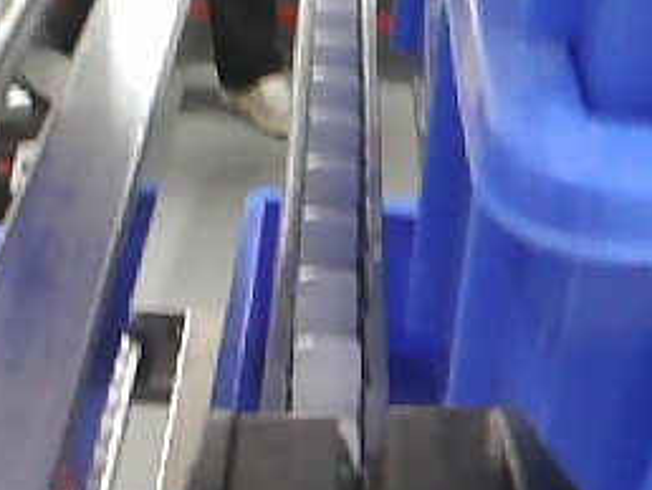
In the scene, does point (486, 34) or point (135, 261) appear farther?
point (135, 261)

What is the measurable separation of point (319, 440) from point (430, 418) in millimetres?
10

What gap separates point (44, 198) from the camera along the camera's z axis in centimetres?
40.8

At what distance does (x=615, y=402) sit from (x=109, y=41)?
0.326 meters

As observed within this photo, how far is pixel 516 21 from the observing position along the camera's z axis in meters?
0.227

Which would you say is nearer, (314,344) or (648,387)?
(648,387)

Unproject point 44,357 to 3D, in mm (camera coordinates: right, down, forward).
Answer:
(-77, 31, 348)

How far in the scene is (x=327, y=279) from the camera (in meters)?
0.428

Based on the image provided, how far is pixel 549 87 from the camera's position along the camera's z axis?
0.209m

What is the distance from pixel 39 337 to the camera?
13.93 inches

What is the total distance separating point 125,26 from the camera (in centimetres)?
52.5

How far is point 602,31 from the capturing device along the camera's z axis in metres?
0.203

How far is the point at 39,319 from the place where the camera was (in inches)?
14.14

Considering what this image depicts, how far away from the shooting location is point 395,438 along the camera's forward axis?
0.346 feet

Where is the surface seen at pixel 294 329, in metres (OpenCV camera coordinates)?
(-0.010, 0.027, 0.403)

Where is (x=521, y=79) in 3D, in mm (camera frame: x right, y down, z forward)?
(33, -28, 210)

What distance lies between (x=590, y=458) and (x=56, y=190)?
22.3 centimetres

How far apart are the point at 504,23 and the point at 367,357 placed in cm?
18.9

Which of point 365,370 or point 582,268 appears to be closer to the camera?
point 582,268
